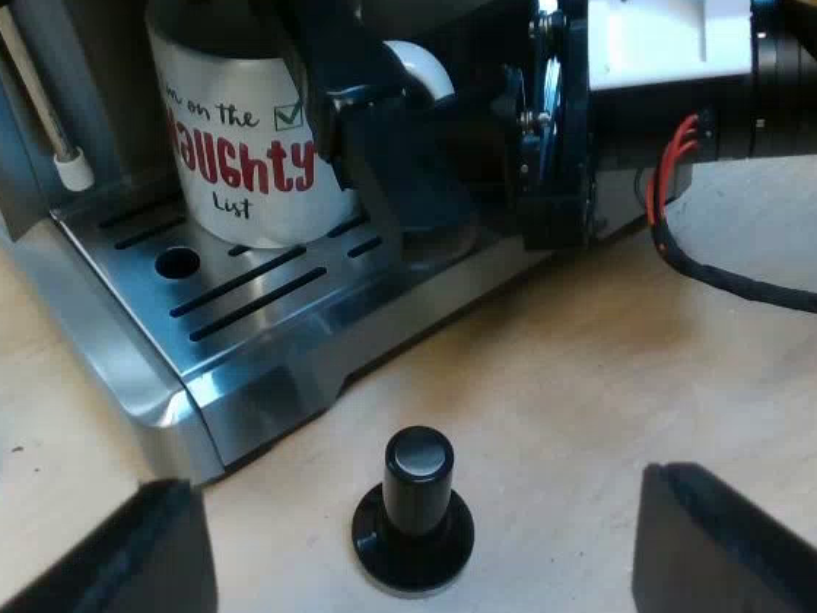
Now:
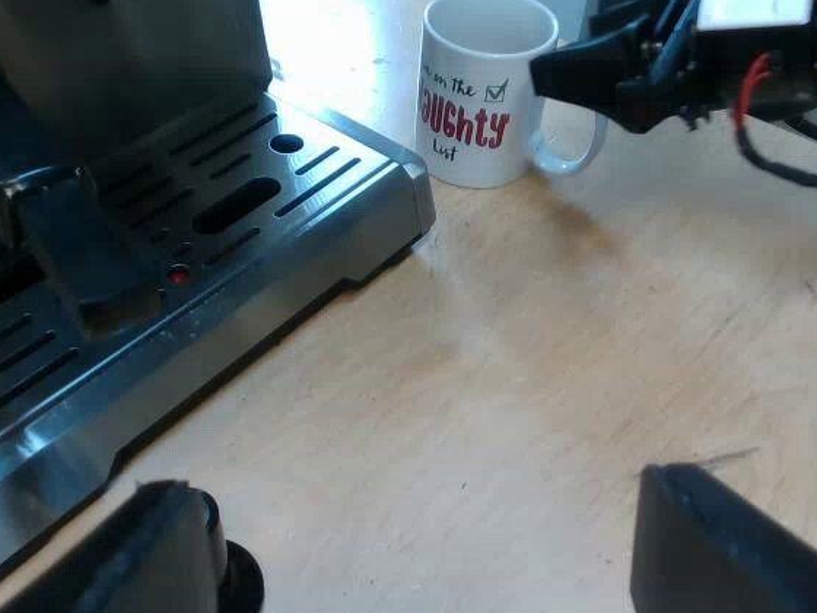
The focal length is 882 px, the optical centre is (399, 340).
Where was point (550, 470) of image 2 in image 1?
[787, 476]
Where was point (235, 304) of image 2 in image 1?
[479, 245]
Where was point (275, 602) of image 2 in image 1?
[480, 553]
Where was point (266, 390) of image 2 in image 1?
[489, 337]
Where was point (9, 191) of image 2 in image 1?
[338, 104]
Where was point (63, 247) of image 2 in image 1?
[387, 170]
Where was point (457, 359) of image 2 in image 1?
[694, 338]
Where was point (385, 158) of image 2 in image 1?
hidden
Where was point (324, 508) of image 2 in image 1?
[538, 469]
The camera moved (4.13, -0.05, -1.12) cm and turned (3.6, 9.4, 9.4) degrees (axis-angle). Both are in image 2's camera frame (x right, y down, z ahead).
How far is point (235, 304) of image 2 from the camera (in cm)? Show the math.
Same point in image 1: (479, 245)
Lens distortion: small
Without the rotation = (479, 245) rotated by (-3.6, -9.4, -9.4) degrees = (323, 301)
Parallax in x = 323 - 235 = 88 px
Pixels from centre = 323 - 399 = -76 px
Depth = (focal length · move right - pixels from centre · move ahead) / parallax = (882 · 4.13 - (-76) · (-1.12)) / 88 = (3642.66 - 85.12) / 88 = 3557.54 / 88 = 40.4 cm
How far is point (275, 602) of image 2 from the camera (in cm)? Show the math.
Same point in image 1: (480, 553)
Lens distortion: small
Without the rotation = (480, 553) rotated by (-3.6, -9.4, -9.4) degrees = (374, 607)
Parallax in x = 374 - 275 = 99 px
Pixels from centre = 374 - 399 = -25 px
Depth = (focal length · move right - pixels from centre · move ahead) / parallax = (882 · 4.13 - (-25) · (-1.12)) / 99 = (3642.66 - 28) / 99 = 3614.66 / 99 = 36.5 cm
